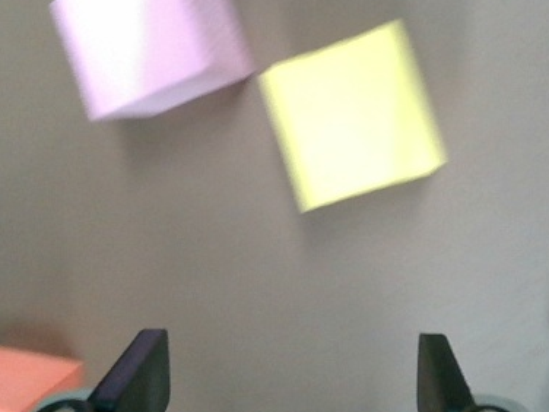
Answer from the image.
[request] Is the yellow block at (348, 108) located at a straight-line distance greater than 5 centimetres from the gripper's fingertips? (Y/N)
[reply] Y
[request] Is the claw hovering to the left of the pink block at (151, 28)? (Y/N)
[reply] N
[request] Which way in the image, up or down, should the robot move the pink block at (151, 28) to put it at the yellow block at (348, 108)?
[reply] down
